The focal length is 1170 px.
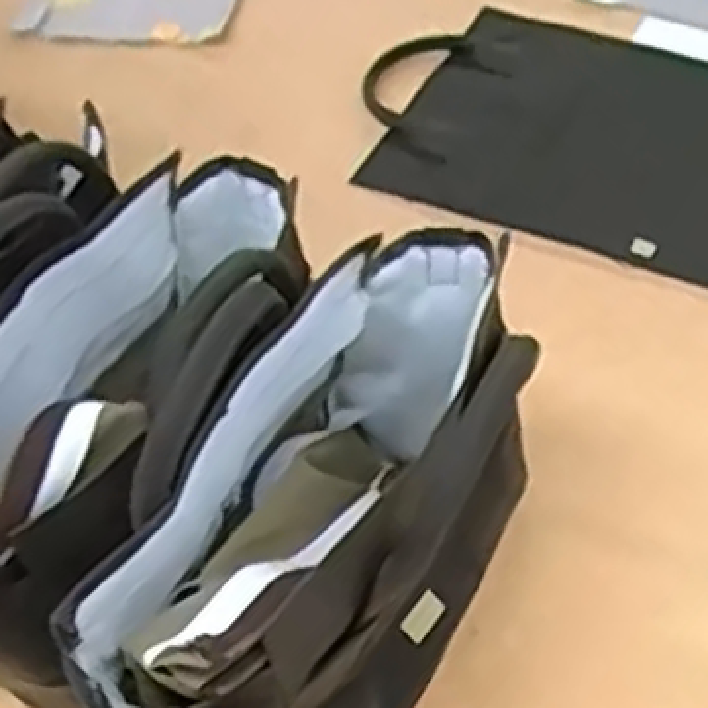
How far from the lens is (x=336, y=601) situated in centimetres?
46.8

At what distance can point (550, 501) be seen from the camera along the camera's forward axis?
0.67m

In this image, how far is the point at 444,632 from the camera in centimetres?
63.3

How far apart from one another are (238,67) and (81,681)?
63.5 cm

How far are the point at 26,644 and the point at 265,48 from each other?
61.3cm

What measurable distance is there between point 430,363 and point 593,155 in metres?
0.28

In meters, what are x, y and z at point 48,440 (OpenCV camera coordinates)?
(-0.127, 0.037, 0.502)

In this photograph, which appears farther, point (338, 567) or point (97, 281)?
point (97, 281)

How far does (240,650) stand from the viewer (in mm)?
435

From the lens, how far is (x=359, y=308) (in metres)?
0.59

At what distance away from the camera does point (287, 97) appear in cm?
95.4

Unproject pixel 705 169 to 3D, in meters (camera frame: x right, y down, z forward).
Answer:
(0.252, -0.132, 0.845)

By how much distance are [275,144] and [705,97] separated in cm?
32.6

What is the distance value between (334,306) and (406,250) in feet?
0.20

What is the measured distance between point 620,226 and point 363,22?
305 millimetres

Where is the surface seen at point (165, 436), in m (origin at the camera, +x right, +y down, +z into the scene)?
(-0.072, 0.032, 0.458)

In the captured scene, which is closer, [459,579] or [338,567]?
[338,567]

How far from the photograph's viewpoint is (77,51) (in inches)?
42.35

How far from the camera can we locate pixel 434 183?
886 millimetres

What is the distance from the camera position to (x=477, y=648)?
628mm
